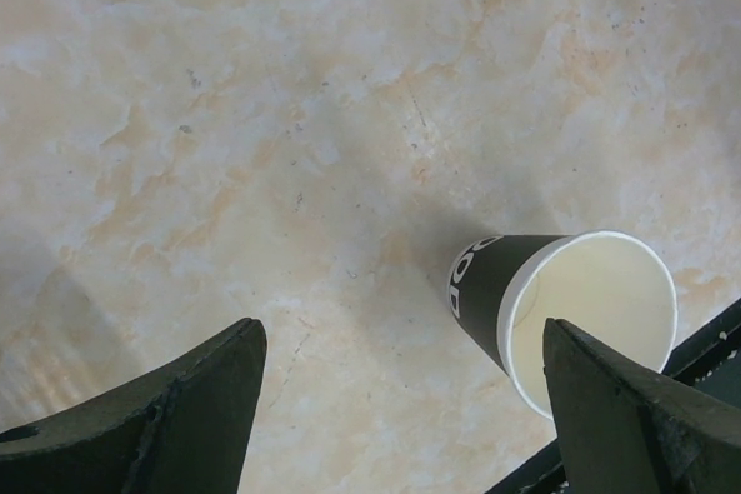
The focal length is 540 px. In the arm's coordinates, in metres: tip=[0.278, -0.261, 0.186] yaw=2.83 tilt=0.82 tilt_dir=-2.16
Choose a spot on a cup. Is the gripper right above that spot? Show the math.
Cup: pixel (590, 279)
Going straight down, the gripper lands at: (321, 271)
Gap right in the picture ≈ 0.133 m
Gap up in the picture ≈ -0.001 m
Picture right, in the arm's axes = (cos(yaw), sin(yaw)) = (cos(2.83), sin(2.83)) = (-0.952, 0.307)
Picture up, in the arm's axes = (-sin(yaw), cos(yaw)) = (-0.307, -0.952)
Move = gap right × picture right + gap up × picture up = 0.133 × (-0.952, 0.307) + (-0.001) × (-0.307, -0.952) = (-0.126, 0.042) m
New position = tip + move = (0.278, -0.261) + (-0.126, 0.042) = (0.152, -0.219) m
Length of the move = √((-0.126)² + 0.042²) = 0.133 m
Lined up (within 0.02 m)? 0.133 ≥ 0.02, so no
